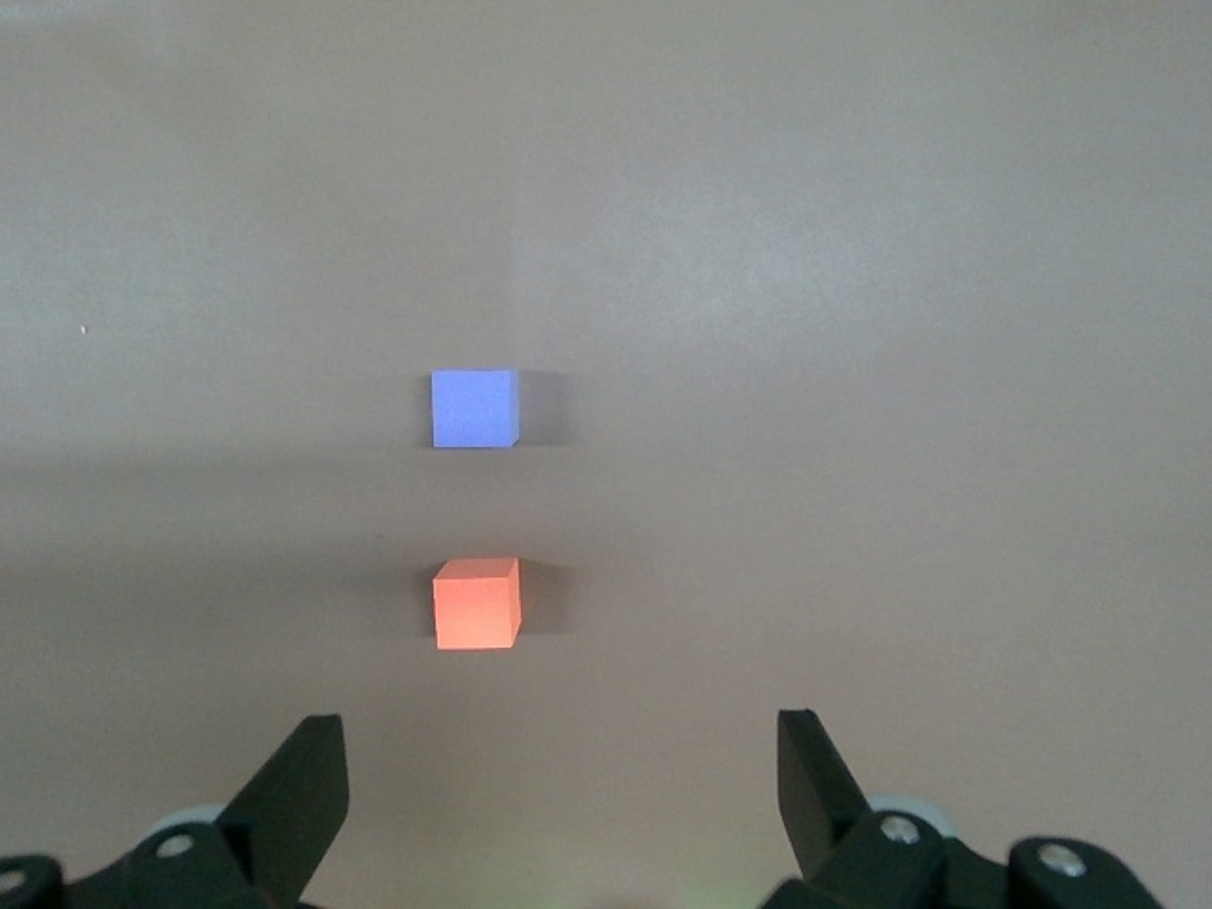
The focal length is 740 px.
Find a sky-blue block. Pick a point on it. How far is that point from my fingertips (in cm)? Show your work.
Where the fingertips would meet: at (562, 724), depth ≈ 16.4 cm
Sky-blue block: at (474, 398), depth ≈ 56.8 cm
Ahead = object depth − fingertip depth = 56.8 − 16.4 = 40.4 cm
Right of the fingertips ≈ -9.5 cm
Down from the fingertips ≈ -10.5 cm
Total distance = √(ahead² + right² + down²) = √(40.4² + (-9.5)² + (-10.5)²) = 42.8 cm
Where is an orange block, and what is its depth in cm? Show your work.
Position in the image: (478, 591)
Edge pixels: (477, 559), (477, 648)
Apparent size = 648 − 559 = 89 px
True size ≈ 7.6 cm
Distance from the camera = focal length × true size ÷ apparent size = 740 × 7.6 ÷ 89 = 63.2 cm
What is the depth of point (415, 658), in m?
0.670
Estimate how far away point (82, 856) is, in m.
0.706
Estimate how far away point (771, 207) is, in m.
0.601
